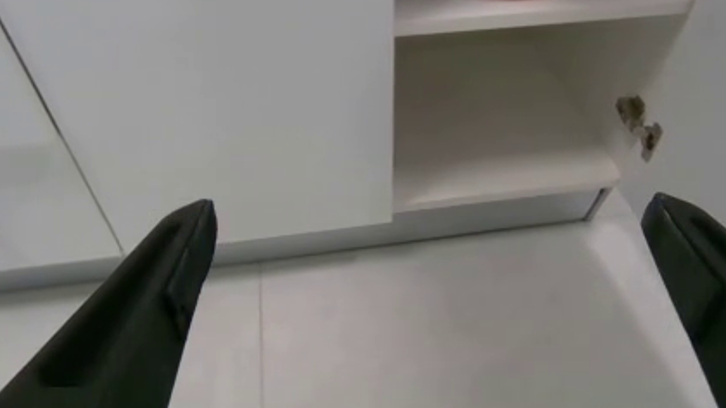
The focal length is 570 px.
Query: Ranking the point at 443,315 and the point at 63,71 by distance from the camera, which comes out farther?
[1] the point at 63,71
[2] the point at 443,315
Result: [2]
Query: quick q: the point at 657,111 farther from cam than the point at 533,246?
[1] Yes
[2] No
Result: [2]
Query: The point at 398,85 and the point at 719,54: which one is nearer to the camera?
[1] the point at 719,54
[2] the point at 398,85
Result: [1]
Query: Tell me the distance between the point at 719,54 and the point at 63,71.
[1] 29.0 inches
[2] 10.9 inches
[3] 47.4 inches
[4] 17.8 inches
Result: [1]
